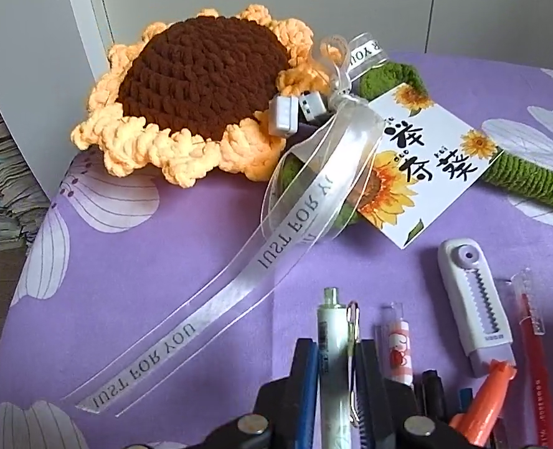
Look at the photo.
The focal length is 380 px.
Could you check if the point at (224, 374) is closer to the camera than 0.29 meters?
yes

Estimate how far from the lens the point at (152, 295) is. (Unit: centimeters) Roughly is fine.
In camera coordinates, the point at (152, 295) has a depth of 21 centimeters.

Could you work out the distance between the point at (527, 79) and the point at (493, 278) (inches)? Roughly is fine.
The 3D distance between the point at (527, 79) and the point at (493, 278) comes to 12 inches.

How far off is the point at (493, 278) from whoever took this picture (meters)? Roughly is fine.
The point at (493, 278) sits 0.19 meters from the camera.

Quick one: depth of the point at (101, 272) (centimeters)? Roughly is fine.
The camera sees the point at (101, 272) at a depth of 23 centimeters.

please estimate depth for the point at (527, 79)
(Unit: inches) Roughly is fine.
The point at (527, 79) sits 14 inches from the camera.

